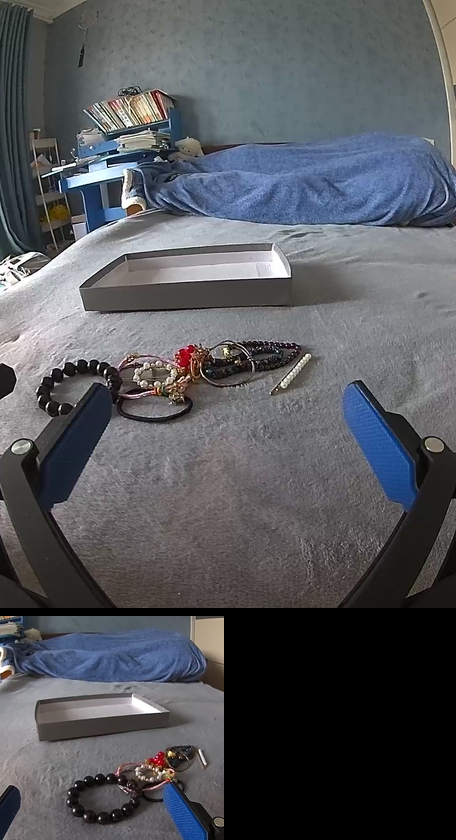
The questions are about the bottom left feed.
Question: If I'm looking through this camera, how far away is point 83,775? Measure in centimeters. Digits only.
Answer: 24.0

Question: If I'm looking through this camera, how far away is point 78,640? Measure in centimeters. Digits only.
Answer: 121.1

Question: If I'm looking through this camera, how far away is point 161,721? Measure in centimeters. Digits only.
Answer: 38.4

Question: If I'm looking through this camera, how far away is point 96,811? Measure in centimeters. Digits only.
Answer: 18.4

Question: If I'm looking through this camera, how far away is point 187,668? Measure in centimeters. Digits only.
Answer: 103.6

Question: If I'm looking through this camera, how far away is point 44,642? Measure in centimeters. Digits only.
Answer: 124.5

